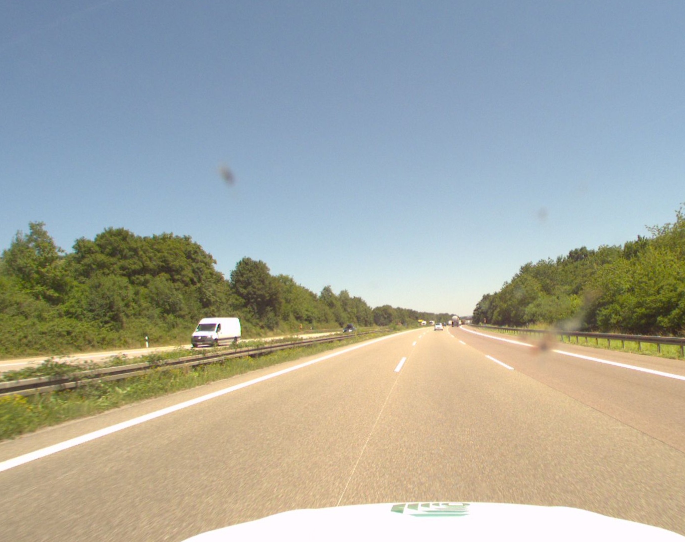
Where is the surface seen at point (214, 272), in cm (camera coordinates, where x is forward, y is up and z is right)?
(7805, -50, -1847)

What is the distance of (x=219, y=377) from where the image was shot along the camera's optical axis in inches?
622

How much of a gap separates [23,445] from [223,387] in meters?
6.02

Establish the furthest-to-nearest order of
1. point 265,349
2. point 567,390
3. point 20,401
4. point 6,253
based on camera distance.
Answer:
point 6,253 → point 265,349 → point 567,390 → point 20,401

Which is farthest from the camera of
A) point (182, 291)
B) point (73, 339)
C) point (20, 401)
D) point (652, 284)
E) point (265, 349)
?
point (182, 291)

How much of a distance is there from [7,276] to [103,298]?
7652mm

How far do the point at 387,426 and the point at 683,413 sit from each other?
469 centimetres

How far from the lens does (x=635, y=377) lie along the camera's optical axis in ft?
37.2

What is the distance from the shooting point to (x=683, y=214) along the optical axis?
1497 inches

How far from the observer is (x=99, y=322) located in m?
48.7

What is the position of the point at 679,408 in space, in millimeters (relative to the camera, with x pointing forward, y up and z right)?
(7228, -2266, 5703)

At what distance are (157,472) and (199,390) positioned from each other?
24.7 ft

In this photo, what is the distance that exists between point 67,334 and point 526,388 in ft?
138

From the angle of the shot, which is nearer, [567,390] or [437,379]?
[567,390]

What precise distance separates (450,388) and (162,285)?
5579 centimetres

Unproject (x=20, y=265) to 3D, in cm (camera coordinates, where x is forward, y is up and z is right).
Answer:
(4560, 9, -2592)

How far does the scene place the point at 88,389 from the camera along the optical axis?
11188 mm

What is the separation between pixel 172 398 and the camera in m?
11.5

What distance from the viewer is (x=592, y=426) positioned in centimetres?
624

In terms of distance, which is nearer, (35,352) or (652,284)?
(652,284)

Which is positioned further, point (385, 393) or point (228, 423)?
point (385, 393)

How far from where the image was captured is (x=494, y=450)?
5.33 m

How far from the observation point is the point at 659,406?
7442 millimetres
